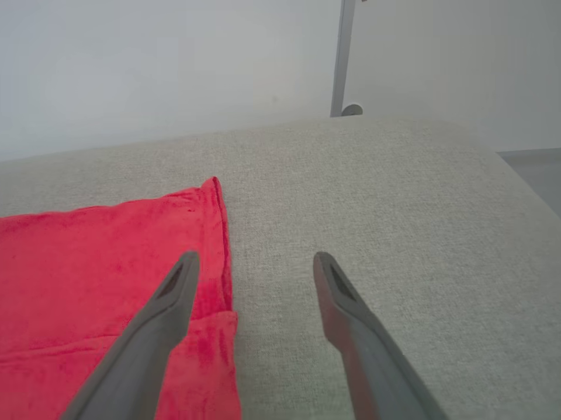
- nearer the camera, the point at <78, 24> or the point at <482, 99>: The point at <78, 24>
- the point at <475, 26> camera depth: 0.494 metres
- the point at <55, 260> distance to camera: 0.219 metres
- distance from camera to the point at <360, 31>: 0.468 metres
